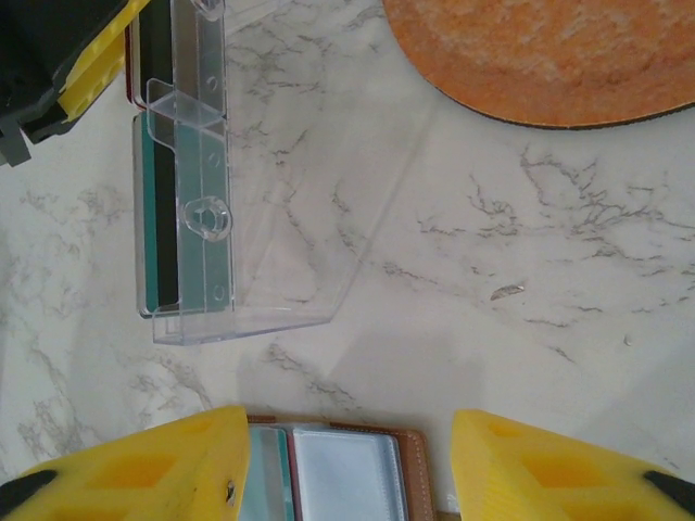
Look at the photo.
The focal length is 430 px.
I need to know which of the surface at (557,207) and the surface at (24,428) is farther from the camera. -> surface at (24,428)
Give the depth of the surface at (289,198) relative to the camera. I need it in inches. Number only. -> 10.3
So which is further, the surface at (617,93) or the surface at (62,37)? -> surface at (617,93)
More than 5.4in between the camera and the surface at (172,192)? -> yes
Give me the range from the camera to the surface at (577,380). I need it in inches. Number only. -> 6.9
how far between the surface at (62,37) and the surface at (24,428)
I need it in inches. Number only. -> 19.9
